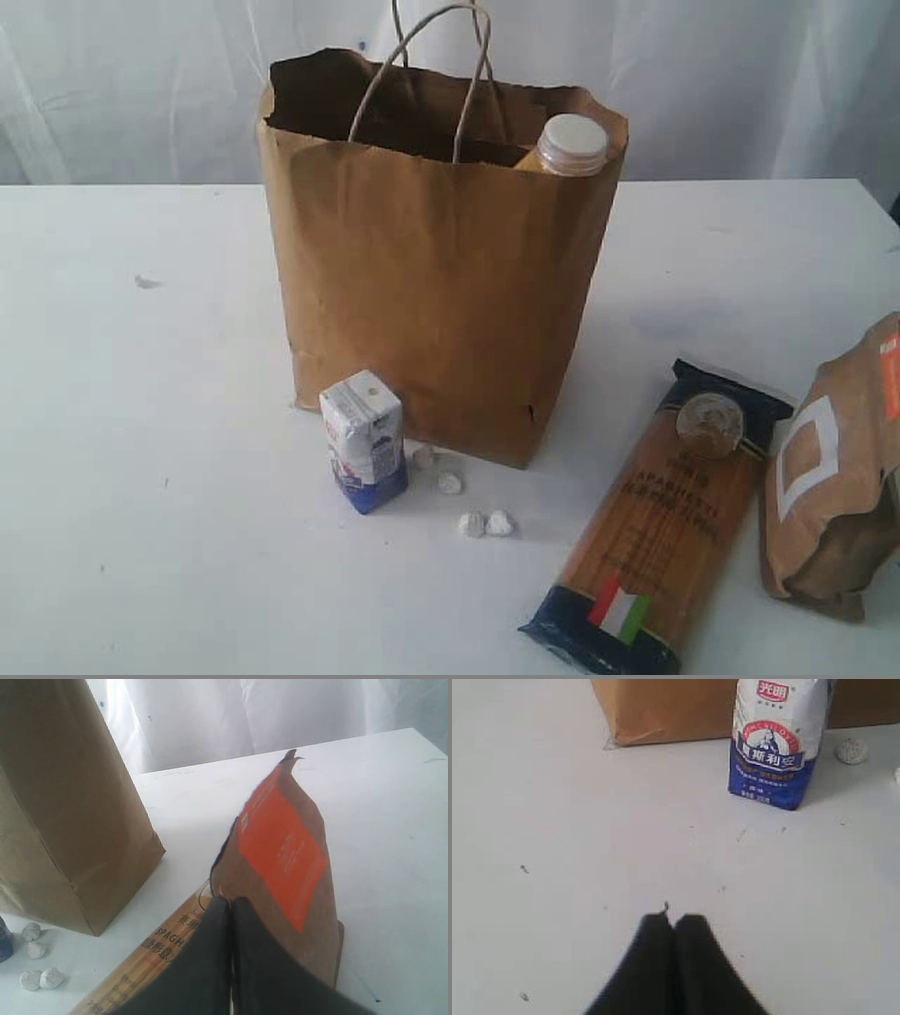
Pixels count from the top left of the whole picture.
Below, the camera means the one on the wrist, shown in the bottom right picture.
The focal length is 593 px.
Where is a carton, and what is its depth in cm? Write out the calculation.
Location: (787, 712)
Edges: (734, 702), (826, 721)
Span in pixels = √((826 - 734)² + (721 - 702)²) = 94 px
Physical span ≈ 5.2 cm
Distance from the camera = focal length × physical span / span in pixels = 593 × 5.2 / 94 = 32.8 cm
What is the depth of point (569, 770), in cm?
39.4
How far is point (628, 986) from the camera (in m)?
0.087
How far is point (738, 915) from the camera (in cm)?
30.3
